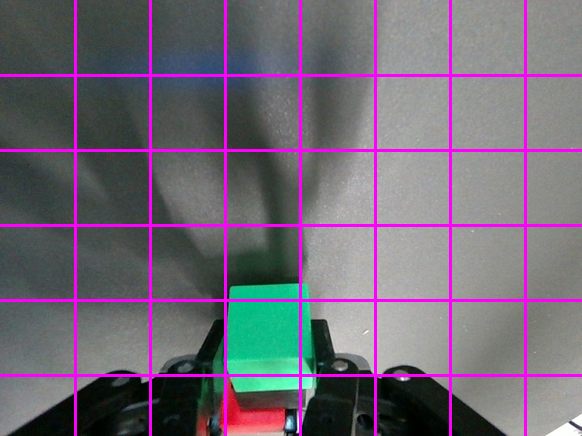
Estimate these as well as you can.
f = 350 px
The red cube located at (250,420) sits sixteen centimetres from the camera.
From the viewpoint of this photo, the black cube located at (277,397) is fifteen centimetres away.
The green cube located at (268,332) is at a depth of fourteen centimetres.
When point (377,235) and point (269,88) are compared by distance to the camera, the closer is point (269,88).
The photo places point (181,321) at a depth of eighteen centimetres.
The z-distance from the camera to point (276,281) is seventeen centimetres.
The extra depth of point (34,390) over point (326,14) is twelve centimetres.
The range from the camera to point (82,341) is eighteen centimetres.
